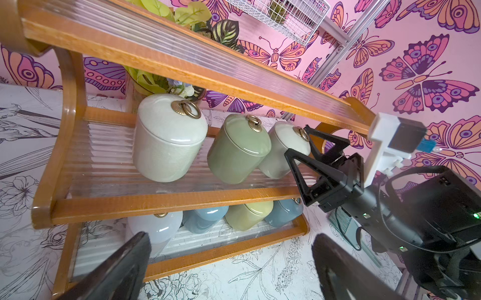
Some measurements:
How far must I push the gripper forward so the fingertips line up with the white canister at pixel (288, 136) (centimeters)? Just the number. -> 18.5
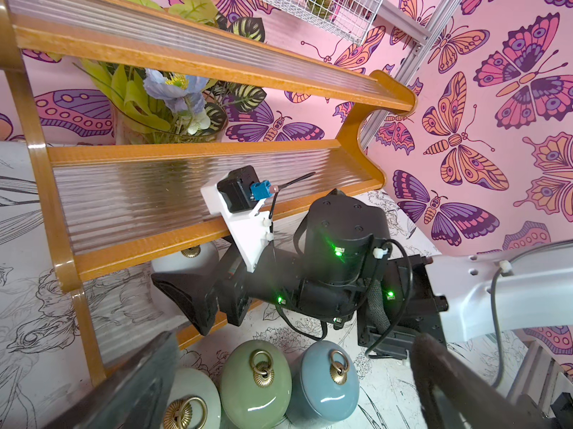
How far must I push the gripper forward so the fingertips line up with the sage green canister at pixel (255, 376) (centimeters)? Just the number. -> 7.9
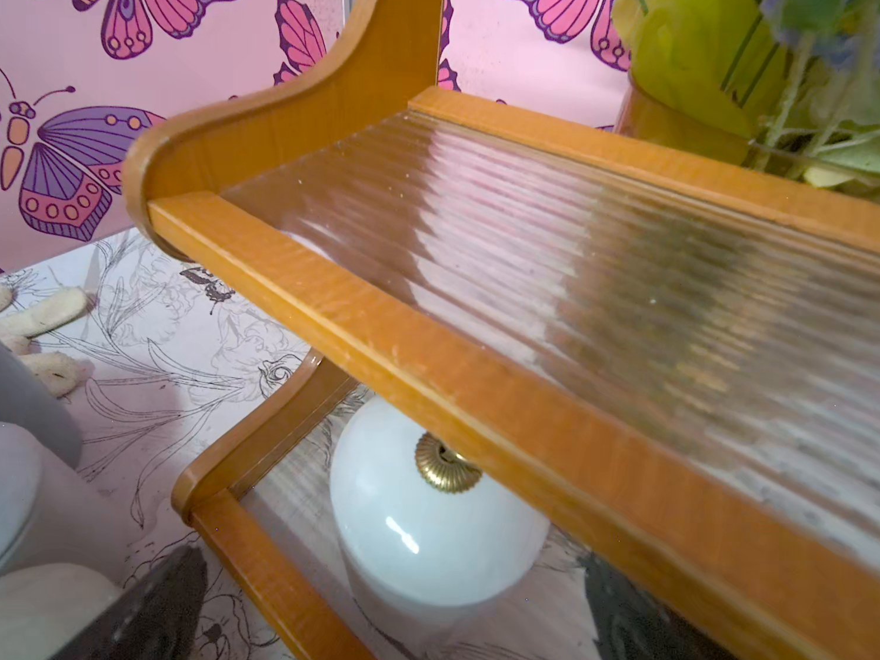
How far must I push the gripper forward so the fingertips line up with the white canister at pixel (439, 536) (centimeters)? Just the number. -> 2.2
